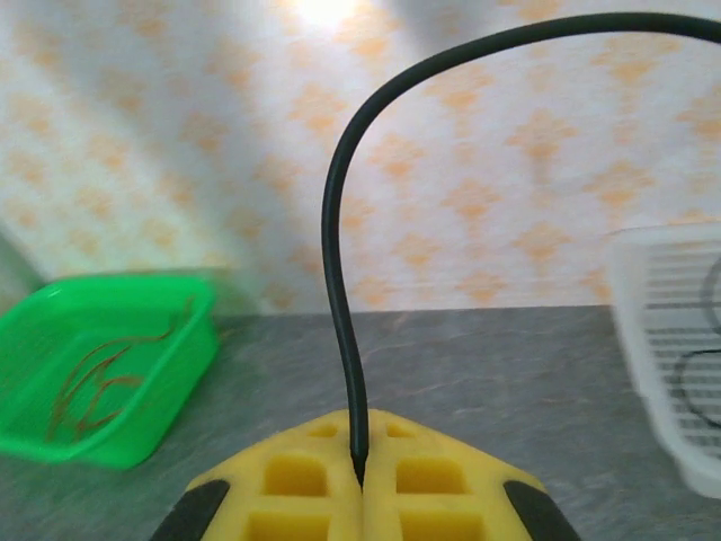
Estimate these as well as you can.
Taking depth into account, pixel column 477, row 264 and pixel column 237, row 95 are 329 millimeters apart.
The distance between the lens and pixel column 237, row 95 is 457 millimeters.
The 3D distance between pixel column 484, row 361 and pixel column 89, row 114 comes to 541 millimeters.
